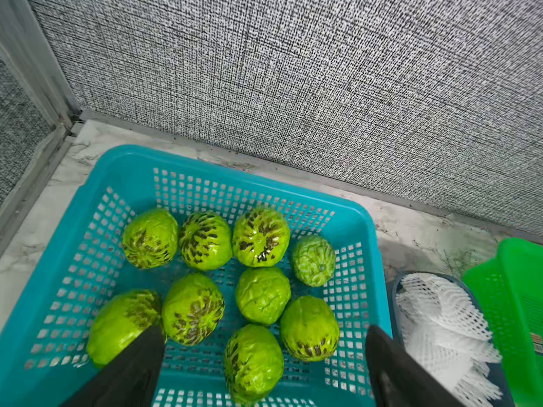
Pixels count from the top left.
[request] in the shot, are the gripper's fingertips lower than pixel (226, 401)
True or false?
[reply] False
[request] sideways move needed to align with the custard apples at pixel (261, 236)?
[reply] 0.3 cm to the right
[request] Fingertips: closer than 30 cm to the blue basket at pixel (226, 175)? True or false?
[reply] True
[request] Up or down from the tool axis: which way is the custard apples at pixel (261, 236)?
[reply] Down
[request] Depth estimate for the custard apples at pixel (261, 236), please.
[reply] About 27.7 cm
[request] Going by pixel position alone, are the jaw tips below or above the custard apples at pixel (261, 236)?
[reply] Below
